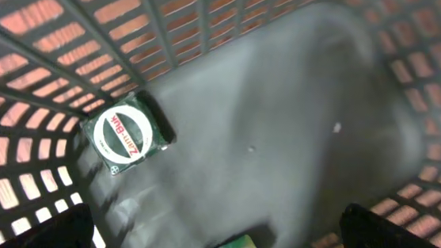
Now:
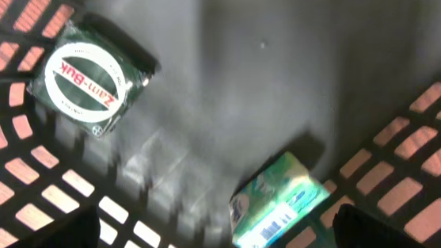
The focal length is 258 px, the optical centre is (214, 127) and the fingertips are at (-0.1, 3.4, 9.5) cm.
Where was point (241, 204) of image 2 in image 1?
out of view
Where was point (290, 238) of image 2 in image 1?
out of view
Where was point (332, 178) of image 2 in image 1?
out of view
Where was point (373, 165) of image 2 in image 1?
out of view
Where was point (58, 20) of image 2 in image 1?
[124, 89]
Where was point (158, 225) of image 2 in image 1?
out of view
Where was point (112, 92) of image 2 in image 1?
[138, 146]
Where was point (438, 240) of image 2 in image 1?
out of view
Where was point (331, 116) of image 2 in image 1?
[287, 217]
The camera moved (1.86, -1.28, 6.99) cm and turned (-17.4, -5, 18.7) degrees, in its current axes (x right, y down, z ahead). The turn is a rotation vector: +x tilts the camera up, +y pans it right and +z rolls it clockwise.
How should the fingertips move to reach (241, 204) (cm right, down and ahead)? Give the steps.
In image 1: out of view, so can't triangulate
Depth ≈ 21.6 cm
Right of the camera = (x - centre x) * depth / focal length = (241 - 214) * 21.6 / 258 = 2.3 cm
Down from the camera = (y - centre y) * depth / focal length = (204 - 127) * 21.6 / 258 = 6.4 cm
From the fingertips = (right, down, depth) - fingertips = (2.3, 6.4, 21.6) - (-0.1, 3.4, 9.5) = (2.4, 3.0, 12.1) cm
Would closing now pinch that exact spot? no
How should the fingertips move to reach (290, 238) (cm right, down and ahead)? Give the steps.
In image 1: out of view, so can't triangulate
Depth ≈ 20.6 cm
Right of the camera = (x - centre x) * depth / focal length = (290 - 214) * 20.6 / 258 = 6.1 cm
Down from the camera = (y - centre y) * depth / focal length = (238 - 127) * 20.6 / 258 = 8.9 cm
From the fingertips = (right, down, depth) - fingertips = (6.1, 8.9, 20.6) - (-0.1, 3.4, 9.5) = (6.2, 5.5, 11.1) cm
Would closing now pinch that exact spot? no
